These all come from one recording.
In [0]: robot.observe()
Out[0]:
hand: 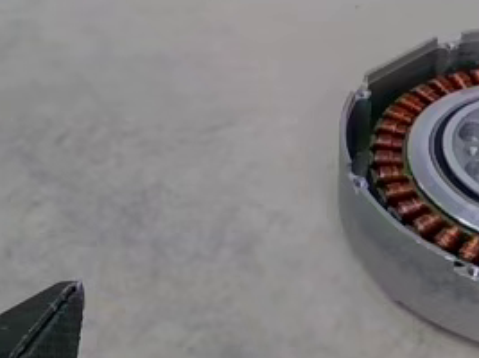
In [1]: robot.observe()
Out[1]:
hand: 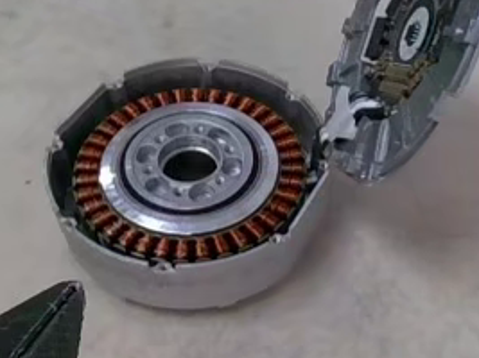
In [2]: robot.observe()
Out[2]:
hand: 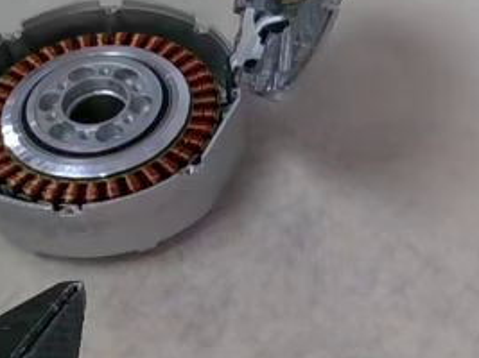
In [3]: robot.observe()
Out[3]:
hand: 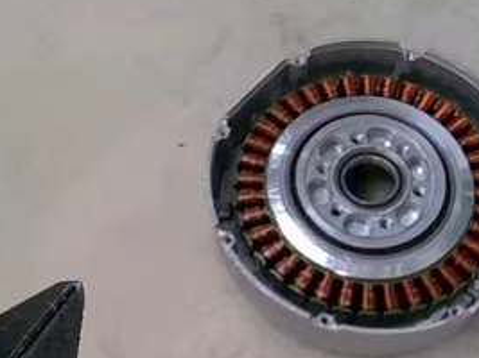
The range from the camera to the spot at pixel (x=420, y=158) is 20.3 centimetres.
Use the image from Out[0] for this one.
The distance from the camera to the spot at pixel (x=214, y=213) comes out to 19.0 centimetres.
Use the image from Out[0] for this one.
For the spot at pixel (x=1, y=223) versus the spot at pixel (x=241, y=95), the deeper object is the spot at pixel (x=241, y=95).
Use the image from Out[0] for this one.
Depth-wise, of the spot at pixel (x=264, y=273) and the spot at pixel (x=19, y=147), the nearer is the spot at pixel (x=264, y=273).
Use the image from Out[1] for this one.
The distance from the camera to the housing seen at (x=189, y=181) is 22.4 centimetres.
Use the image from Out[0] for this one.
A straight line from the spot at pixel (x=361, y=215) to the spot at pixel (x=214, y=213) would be 4.5 centimetres long.
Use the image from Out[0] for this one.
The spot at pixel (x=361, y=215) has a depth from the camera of 16.0 centimetres.
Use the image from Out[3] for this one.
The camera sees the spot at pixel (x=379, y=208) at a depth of 19.7 centimetres.
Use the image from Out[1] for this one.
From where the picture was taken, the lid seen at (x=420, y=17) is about 20.1 centimetres away.
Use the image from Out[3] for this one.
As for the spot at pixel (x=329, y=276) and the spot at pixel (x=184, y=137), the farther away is the spot at pixel (x=184, y=137).
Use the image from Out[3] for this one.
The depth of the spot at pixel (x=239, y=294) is 20.9 centimetres.
